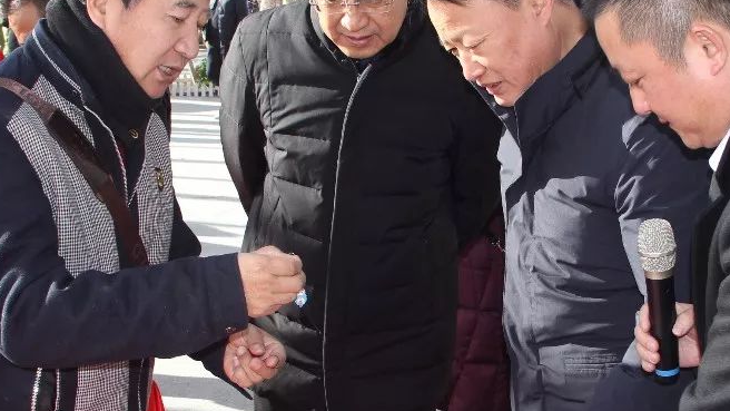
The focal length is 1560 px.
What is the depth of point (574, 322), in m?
2.281
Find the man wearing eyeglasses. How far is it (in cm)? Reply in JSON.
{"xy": [355, 202], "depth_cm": 270.6}
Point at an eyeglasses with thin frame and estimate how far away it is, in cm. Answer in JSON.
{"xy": [359, 3], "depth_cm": 261.2}
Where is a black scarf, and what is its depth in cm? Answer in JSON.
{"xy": [104, 71], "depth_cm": 212.3}
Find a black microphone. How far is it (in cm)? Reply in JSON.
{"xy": [660, 292], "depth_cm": 198.8}
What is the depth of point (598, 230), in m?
2.247
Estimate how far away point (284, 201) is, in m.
2.776
